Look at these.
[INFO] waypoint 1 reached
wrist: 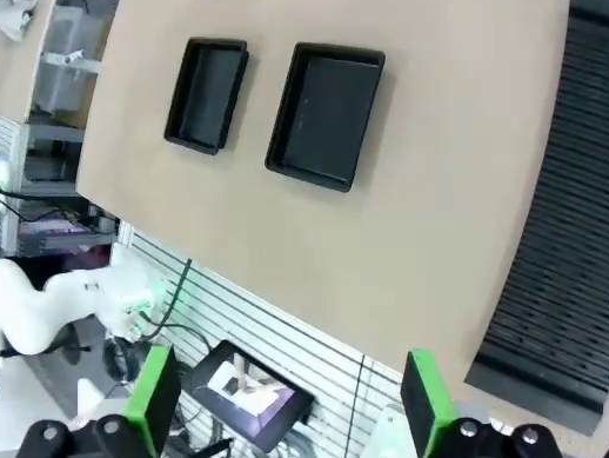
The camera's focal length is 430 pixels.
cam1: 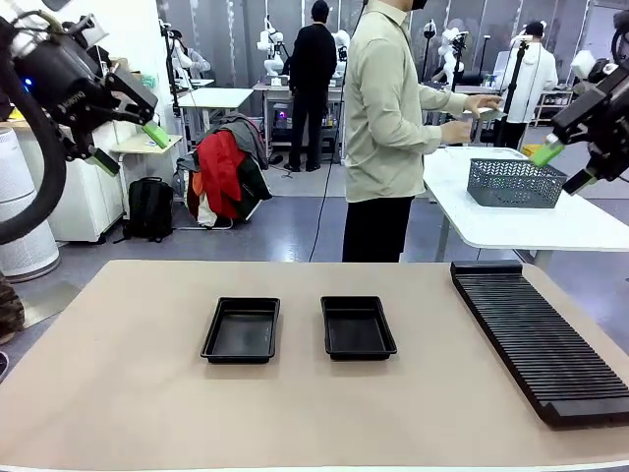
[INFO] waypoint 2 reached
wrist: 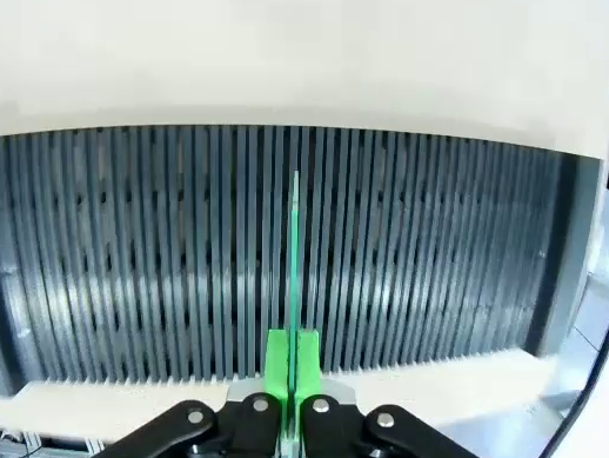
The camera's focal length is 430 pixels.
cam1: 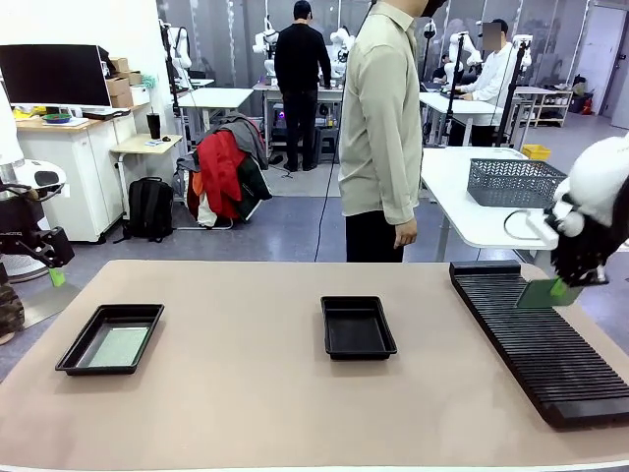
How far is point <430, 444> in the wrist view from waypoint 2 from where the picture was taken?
8.7 cm

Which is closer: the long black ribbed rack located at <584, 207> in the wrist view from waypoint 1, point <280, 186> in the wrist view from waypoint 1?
the long black ribbed rack located at <584, 207> in the wrist view from waypoint 1

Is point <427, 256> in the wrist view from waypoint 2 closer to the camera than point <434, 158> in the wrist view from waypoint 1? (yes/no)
yes

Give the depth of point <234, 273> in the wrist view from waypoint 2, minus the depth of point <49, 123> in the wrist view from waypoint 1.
-144.3 cm

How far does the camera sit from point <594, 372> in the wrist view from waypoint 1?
38.2 cm

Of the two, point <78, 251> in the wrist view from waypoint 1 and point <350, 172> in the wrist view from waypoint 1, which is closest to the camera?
point <350, 172> in the wrist view from waypoint 1

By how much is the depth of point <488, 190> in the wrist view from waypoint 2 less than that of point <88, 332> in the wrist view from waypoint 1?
215.0 cm

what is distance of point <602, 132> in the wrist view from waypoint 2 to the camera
33.1 cm

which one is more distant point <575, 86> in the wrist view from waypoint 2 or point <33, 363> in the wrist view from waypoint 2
point <575, 86> in the wrist view from waypoint 2

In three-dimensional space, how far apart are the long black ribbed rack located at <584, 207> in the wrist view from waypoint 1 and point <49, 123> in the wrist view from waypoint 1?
206.5 cm

